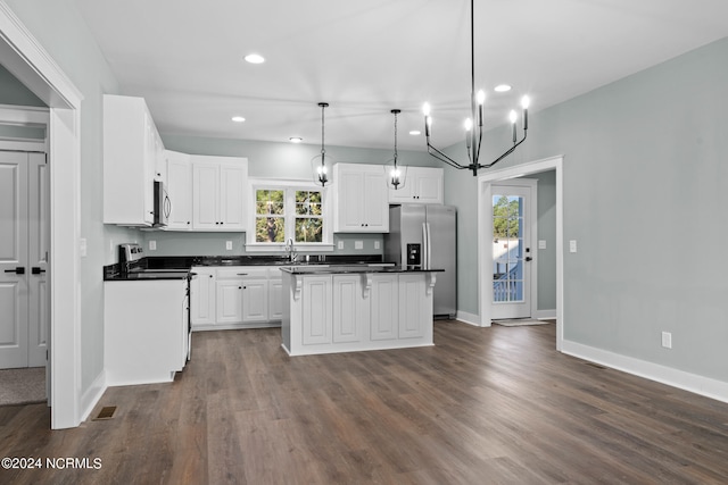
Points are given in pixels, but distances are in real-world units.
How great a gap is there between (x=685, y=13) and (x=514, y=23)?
3.58 ft

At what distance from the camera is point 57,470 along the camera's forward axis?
245 centimetres

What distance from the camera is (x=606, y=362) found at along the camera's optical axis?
15.1 ft

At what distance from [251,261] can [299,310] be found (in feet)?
7.61

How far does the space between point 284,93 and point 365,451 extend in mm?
3562

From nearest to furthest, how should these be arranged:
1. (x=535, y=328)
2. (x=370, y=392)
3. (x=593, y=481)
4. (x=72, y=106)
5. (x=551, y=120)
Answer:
(x=593, y=481) < (x=72, y=106) < (x=370, y=392) < (x=551, y=120) < (x=535, y=328)

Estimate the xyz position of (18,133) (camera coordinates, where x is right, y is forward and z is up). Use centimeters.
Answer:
(-305, 427, 97)

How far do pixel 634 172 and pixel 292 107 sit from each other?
137 inches

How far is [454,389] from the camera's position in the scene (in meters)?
3.82

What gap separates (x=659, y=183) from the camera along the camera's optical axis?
4094 millimetres

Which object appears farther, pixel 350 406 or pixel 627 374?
pixel 627 374

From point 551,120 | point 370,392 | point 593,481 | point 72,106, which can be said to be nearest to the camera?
point 593,481

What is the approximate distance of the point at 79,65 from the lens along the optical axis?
3.18 meters

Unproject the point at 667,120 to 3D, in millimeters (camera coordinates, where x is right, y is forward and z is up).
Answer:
(2528, 4023, 1015)

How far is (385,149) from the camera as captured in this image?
774 centimetres

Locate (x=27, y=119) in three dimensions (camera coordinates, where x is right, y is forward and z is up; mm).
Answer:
(-2324, 3336, 849)

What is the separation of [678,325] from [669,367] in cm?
37

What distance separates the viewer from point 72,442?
278cm

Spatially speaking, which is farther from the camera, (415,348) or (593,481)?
(415,348)

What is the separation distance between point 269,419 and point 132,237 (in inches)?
133

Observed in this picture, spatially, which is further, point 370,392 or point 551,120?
point 551,120

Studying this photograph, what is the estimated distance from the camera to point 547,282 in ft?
24.2

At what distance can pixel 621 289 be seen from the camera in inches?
176
